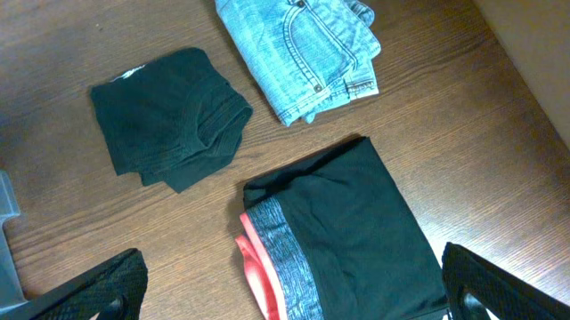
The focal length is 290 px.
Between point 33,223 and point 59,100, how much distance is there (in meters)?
0.155

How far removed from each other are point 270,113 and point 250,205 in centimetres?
12.3

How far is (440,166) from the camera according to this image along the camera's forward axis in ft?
1.220

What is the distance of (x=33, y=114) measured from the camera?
1.197 ft

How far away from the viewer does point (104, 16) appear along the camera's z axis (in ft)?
1.289

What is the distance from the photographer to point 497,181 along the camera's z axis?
0.371 metres

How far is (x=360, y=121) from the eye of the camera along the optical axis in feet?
1.242

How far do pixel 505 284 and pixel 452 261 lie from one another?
1.8 cm

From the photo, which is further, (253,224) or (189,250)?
(189,250)

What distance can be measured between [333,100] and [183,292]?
288 millimetres

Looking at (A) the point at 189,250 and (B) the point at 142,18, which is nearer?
(A) the point at 189,250

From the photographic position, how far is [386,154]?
372 millimetres

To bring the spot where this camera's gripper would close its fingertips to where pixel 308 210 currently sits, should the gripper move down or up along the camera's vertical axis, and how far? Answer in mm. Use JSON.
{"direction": "down", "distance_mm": 23}

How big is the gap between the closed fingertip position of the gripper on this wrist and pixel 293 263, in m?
0.217

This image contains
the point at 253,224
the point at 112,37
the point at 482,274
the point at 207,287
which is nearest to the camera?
the point at 482,274

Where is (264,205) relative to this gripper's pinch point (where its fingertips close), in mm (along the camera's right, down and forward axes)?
(-19, 17, 226)

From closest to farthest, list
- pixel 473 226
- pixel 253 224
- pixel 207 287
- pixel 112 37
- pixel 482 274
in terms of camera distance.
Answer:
pixel 482 274 < pixel 253 224 < pixel 207 287 < pixel 473 226 < pixel 112 37

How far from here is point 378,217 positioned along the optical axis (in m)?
0.341

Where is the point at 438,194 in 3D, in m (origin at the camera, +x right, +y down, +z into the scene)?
(0.198, 0.045, 0.365)

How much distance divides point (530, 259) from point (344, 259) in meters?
0.242

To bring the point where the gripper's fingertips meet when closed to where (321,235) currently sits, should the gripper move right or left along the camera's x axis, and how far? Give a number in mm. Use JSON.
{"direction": "right", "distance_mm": 44}

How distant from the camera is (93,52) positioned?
0.383 metres

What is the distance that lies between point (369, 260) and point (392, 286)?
0.037 meters

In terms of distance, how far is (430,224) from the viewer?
1.176 feet

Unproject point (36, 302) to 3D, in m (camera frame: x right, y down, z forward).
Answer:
(-0.052, 0.031, 0.061)

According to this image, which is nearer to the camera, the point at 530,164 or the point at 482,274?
the point at 482,274

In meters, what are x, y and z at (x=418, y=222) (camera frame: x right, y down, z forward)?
(0.169, 0.079, 0.359)
